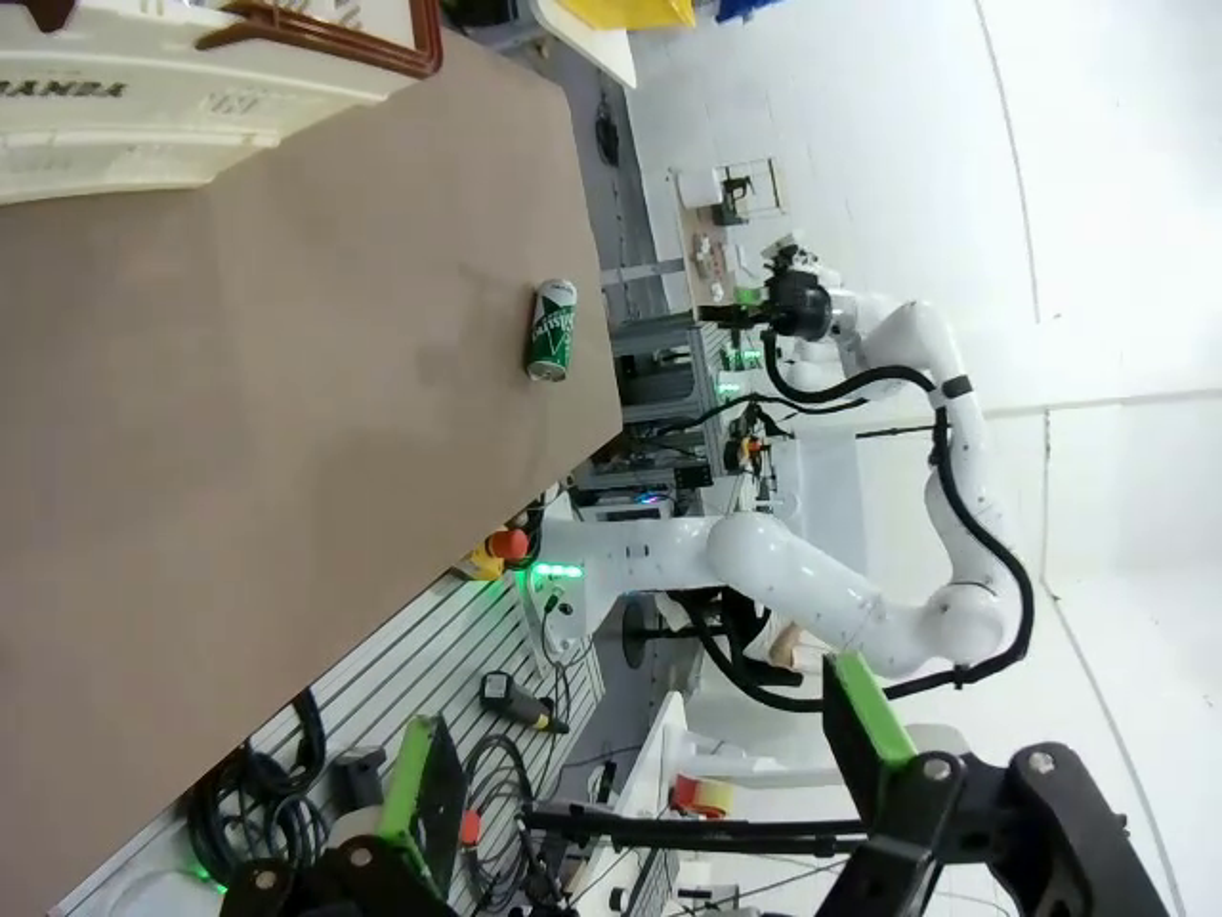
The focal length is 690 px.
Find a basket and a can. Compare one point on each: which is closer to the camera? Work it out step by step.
Basket: at (191, 77), depth ≈ 21.1 cm
Can: at (552, 329), depth ≈ 79.2 cm
Compare the depths: 21.1 < 79.2
Closer: basket
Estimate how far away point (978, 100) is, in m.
3.348
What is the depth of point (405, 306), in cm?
59.7
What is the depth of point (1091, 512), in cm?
402.2
